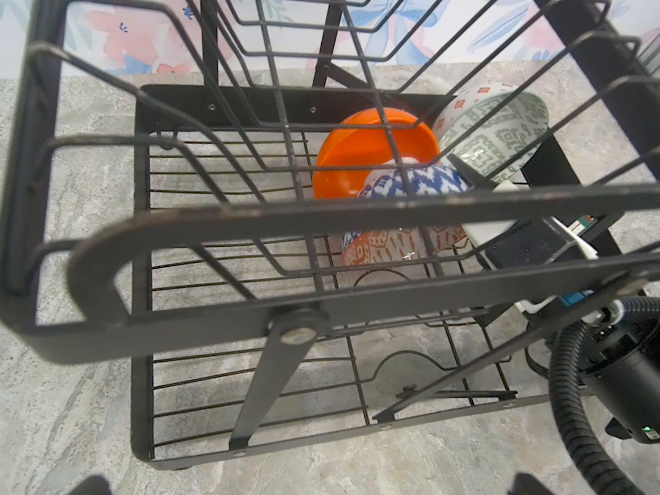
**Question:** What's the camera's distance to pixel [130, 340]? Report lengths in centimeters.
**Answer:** About 8 centimeters.

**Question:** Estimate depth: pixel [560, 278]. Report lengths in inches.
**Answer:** It's 4 inches away.

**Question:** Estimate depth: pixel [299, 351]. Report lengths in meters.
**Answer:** It's about 0.10 meters away.

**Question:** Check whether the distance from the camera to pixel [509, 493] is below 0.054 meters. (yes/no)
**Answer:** No

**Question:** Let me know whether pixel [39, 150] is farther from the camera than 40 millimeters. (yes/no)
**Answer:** Yes

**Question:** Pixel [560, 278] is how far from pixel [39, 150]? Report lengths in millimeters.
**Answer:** 127 millimeters or so.

